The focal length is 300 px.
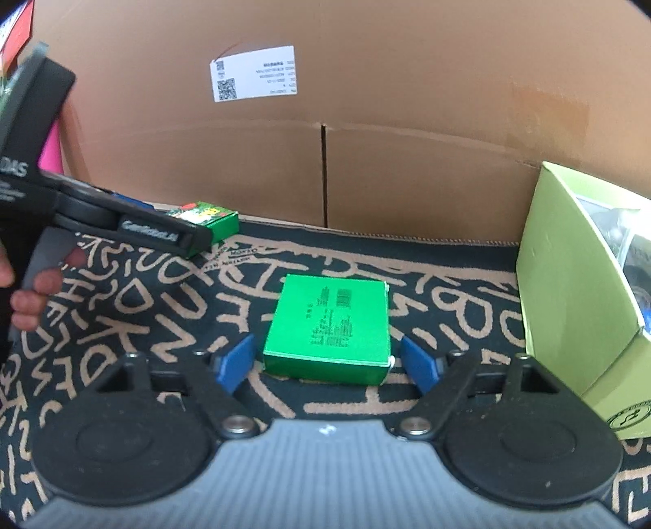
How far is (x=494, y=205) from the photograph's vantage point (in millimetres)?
218

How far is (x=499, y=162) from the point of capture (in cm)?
19.6

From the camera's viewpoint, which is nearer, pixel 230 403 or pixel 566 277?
pixel 230 403

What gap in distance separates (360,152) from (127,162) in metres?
0.307

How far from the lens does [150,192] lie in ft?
1.116

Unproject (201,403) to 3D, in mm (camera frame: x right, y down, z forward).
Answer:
(-30, 34, 63)

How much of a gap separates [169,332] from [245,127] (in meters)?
0.185

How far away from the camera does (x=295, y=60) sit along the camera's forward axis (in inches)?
7.74

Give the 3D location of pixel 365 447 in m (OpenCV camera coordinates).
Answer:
(0.008, 0.036, 0.050)

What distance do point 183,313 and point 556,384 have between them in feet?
0.674

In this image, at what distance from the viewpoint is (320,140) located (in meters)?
0.235

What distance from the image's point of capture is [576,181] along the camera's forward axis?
164 mm

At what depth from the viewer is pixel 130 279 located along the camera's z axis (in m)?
0.214

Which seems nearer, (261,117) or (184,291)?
(184,291)

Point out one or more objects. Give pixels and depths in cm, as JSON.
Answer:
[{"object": "light green open box", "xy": [570, 285], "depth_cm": 12.1}, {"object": "mat", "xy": [162, 285], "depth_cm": 21.0}, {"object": "plain green box", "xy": [329, 327], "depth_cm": 14.0}]

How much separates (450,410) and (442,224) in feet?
0.686

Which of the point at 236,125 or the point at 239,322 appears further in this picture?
the point at 236,125

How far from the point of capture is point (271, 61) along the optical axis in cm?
20.2
